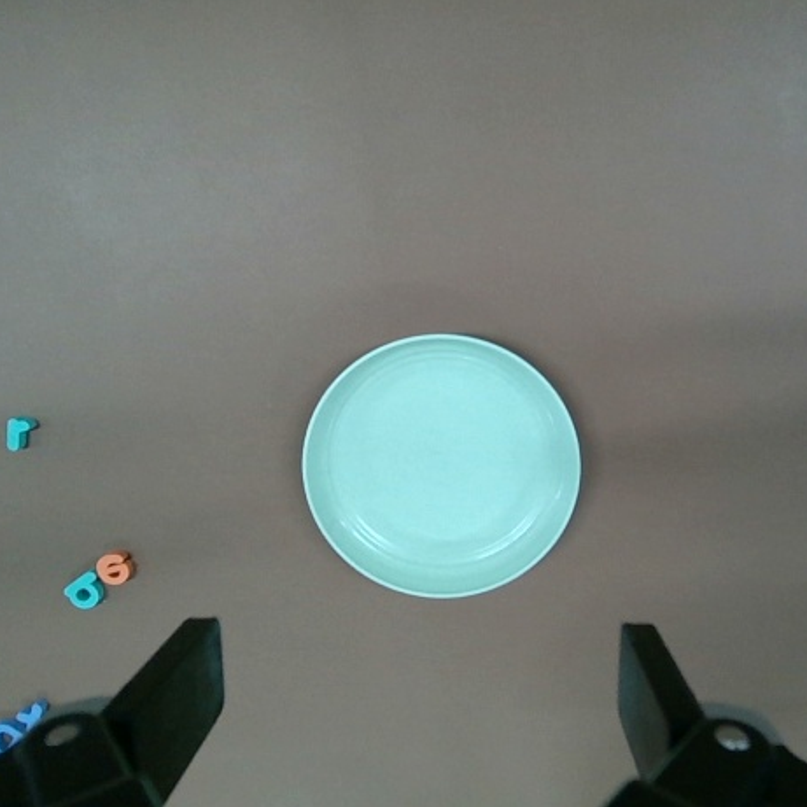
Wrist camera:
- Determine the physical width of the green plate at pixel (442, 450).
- 8 inches.
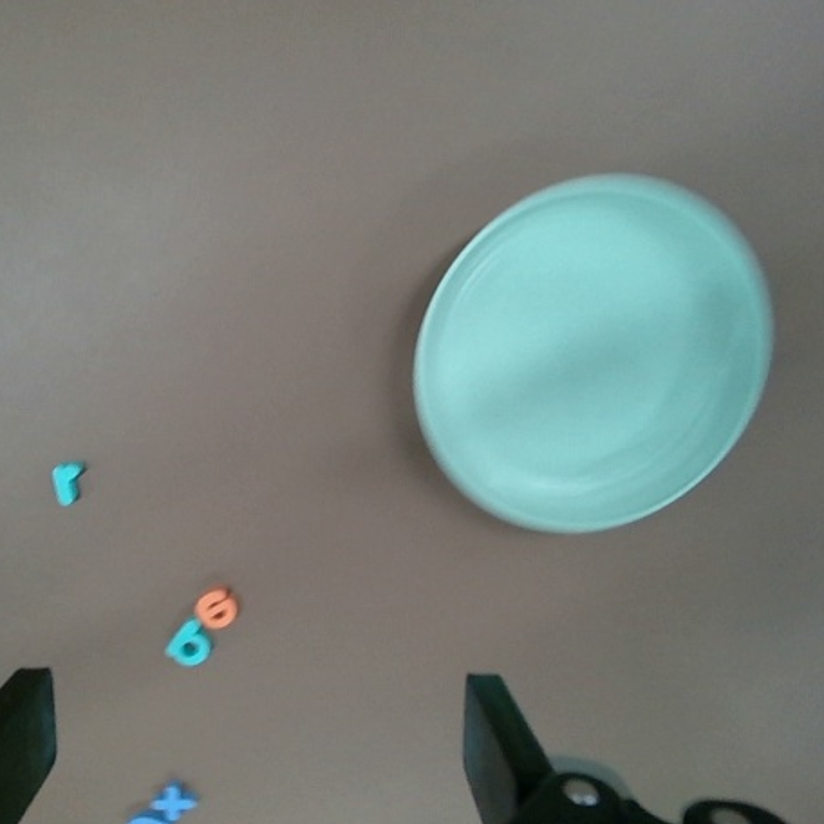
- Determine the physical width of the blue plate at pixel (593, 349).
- 8 inches.
